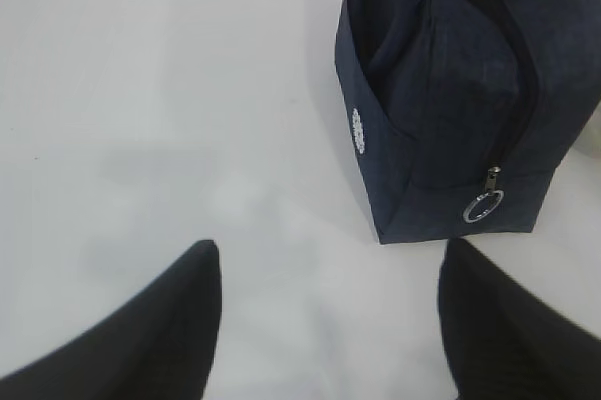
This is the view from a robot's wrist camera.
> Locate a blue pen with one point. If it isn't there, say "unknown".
unknown
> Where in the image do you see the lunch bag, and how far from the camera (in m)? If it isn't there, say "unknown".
x=470, y=70, 0.247 m
